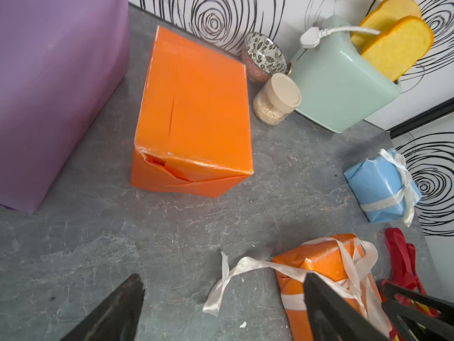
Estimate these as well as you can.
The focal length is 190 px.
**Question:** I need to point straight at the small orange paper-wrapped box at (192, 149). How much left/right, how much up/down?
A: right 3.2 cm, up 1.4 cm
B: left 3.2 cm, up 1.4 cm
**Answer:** B: left 3.2 cm, up 1.4 cm

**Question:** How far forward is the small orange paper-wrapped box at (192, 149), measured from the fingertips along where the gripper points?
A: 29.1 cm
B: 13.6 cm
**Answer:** B: 13.6 cm

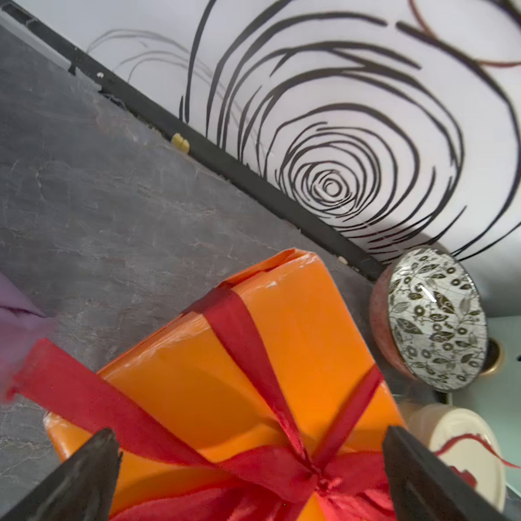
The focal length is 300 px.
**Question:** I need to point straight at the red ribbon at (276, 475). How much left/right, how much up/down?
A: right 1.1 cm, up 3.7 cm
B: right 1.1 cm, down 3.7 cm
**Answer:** B: right 1.1 cm, down 3.7 cm

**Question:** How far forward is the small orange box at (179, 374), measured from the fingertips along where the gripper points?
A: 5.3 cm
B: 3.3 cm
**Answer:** B: 3.3 cm

